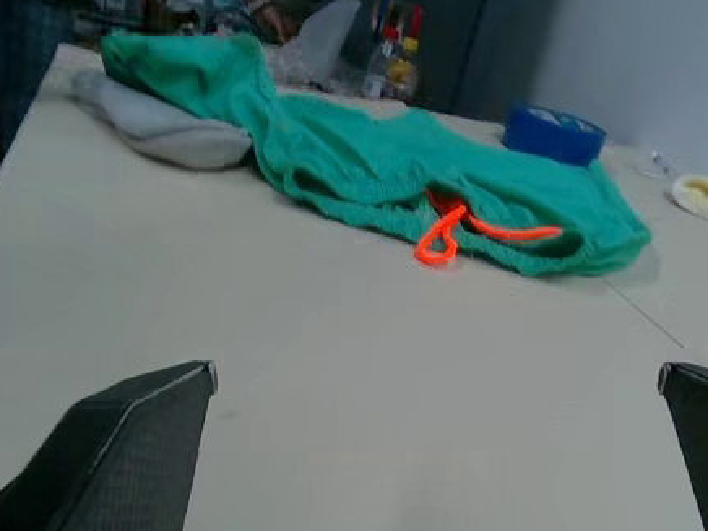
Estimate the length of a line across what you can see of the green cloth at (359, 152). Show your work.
Actual span ≈ 44.7 cm
Edges: (104, 60), (637, 253)
Span in pixels = √((637 - 104)² + (253 - 60)²) = 567 px
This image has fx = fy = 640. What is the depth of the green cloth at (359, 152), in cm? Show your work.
Depth = focal length × actual span / span in pixels = 640 × 44.7 / 567 = 50.5 cm
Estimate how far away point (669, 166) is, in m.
0.907
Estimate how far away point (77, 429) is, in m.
0.070
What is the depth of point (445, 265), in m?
0.421
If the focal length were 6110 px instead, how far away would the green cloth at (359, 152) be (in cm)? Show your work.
Depth = focal length × actual span / span in pixels = 6110 × 44.7 / 567 = 481.7 cm
